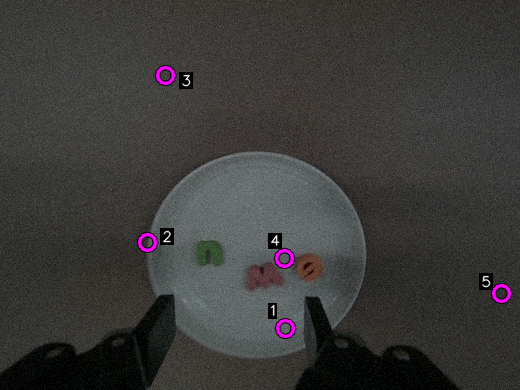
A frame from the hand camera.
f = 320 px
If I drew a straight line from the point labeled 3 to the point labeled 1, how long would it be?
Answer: 26.8 cm
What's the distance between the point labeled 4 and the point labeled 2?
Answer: 13.6 cm
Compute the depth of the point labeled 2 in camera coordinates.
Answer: 31.0 cm
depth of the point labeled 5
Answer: 31.6 cm
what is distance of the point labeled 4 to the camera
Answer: 30.6 cm
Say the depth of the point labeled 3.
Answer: 28.1 cm
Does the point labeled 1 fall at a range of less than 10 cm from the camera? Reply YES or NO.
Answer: NO
